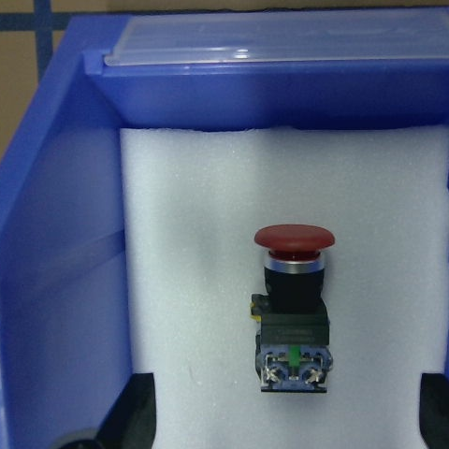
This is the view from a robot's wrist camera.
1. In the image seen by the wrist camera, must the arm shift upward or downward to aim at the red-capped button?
Up
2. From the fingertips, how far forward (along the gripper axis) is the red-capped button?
4.0 cm
